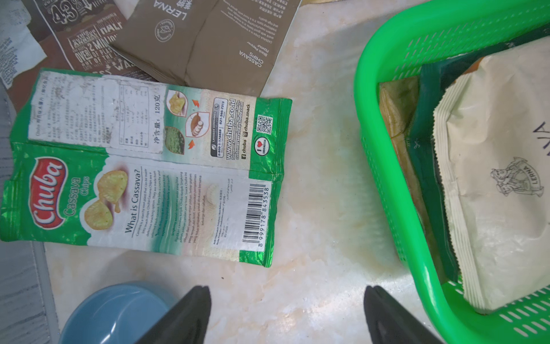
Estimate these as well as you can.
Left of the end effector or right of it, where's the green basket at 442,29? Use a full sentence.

The side of the gripper that the green basket at 442,29 is on is the right.

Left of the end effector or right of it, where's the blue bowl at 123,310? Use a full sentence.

The side of the gripper that the blue bowl at 123,310 is on is the left.

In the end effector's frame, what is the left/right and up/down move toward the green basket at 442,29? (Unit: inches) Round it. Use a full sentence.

The sideways and vertical offset from the gripper's axis to the green basket at 442,29 is 5 in to the right and 5 in up.

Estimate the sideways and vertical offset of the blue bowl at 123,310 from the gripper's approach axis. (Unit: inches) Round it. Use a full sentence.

The alignment correction needed for the blue bowl at 123,310 in the gripper's frame is 7 in to the left and 5 in down.

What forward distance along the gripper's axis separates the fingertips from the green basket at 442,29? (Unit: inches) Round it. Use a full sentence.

The green basket at 442,29 lies ahead of the gripper tips, along the gripper axis, by 5 in.

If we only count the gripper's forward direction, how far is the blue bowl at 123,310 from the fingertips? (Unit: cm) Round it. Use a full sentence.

Counting only the direction the gripper points, the blue bowl at 123,310 is ahead of the jaw tips by 7 cm.

